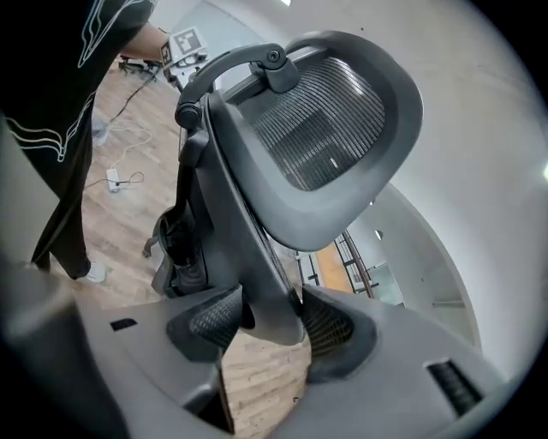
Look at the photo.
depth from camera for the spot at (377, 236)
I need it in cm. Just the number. 536
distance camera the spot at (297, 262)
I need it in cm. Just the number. 235
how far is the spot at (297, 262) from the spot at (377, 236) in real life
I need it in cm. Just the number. 553
